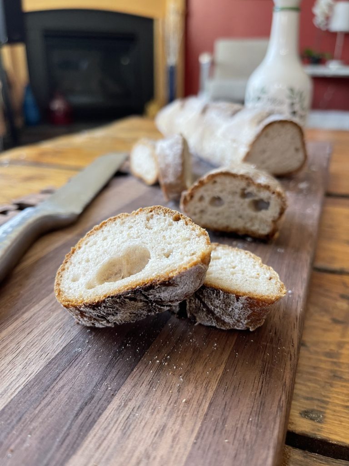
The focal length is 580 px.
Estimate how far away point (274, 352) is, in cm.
68.1
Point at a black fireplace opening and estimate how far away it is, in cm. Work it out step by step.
Position in the image: (91, 61)
Opposite edges: (26, 41), (152, 80)
Span in pixels = sqrt((152 - 26)^2 + (80 - 41)^2) = 132 px
True span: about 85.0 cm
Depth = focal length * true span / span in pixels = 580 * 85.0 / 132 = 373.5 cm
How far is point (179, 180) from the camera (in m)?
1.065
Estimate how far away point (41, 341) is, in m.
0.700
